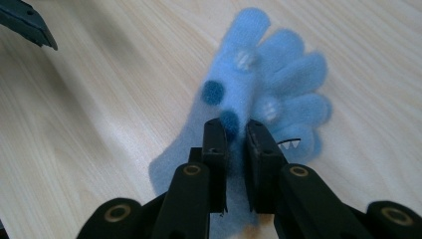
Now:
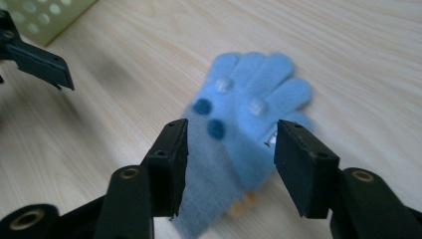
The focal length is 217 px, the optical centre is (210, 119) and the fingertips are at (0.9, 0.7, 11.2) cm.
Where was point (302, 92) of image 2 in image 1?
[320, 108]
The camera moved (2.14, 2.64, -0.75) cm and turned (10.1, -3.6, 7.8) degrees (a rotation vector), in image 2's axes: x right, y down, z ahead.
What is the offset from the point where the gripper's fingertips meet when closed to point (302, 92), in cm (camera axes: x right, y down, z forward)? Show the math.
In image 1: (320, 108)
Lens distortion: small
Without the rotation = (320, 108) rotated by (-10.1, 3.6, -7.8) degrees = (338, 130)
Parallax in y = 130 - 92 = 38 px
Pixels from centre = 130 - 119 = 11 px
Depth = (focal length * move down - pixels from centre * move ahead) / parallax = (217 * 2.64 - 11 * (-0.75)) / 38 = (572.88 - (-8.25)) / 38 = 581.13 / 38 = 15.3 cm
Right of the camera = (x - centre x) * depth / focal length = (302 - 210) * 15.3 / 217 = 6.5 cm
Down from the camera = (y - centre y) * depth / focal length = (92 - 119) * 15.3 / 217 = -1.9 cm
From the fingertips = (right, down, depth) - fingertips = (6.5, -1.9, 15.3) - (0.9, 0.7, 11.2) = (5.6, -2.6, 4.1) cm
Would the fingertips close on that exact spot? no
